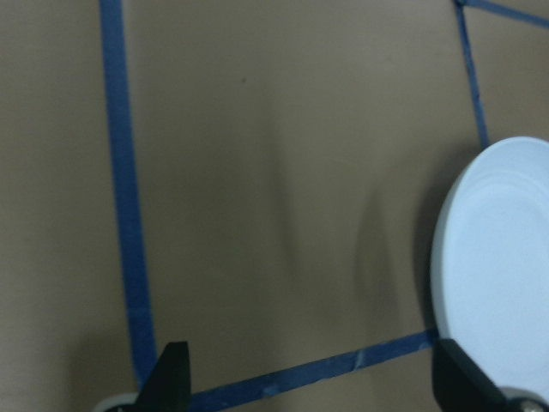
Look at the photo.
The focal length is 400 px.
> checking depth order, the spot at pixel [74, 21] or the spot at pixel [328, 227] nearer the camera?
spot at pixel [74, 21]
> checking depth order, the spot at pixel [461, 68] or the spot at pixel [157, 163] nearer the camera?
spot at pixel [157, 163]
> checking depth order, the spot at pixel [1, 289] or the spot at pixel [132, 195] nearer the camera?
spot at pixel [1, 289]
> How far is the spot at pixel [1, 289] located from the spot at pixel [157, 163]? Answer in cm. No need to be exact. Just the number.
8
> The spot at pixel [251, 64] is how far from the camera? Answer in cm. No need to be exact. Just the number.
21
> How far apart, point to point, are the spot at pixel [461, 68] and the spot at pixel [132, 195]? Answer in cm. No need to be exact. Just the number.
23
